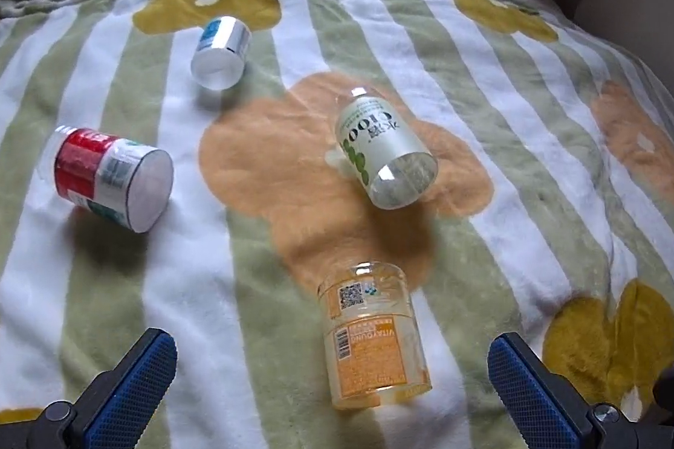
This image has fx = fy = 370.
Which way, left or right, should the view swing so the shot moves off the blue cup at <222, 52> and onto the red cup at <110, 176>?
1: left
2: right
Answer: 1
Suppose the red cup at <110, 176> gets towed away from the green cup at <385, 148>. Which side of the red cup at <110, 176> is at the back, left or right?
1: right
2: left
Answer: 1
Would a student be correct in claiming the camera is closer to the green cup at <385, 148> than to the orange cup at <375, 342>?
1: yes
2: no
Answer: 2
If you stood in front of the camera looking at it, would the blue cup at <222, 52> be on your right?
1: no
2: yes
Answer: 2
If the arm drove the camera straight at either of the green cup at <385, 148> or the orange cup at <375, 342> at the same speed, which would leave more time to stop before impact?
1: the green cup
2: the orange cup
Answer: 1
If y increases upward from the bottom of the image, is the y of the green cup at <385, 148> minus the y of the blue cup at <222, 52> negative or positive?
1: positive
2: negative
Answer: 2
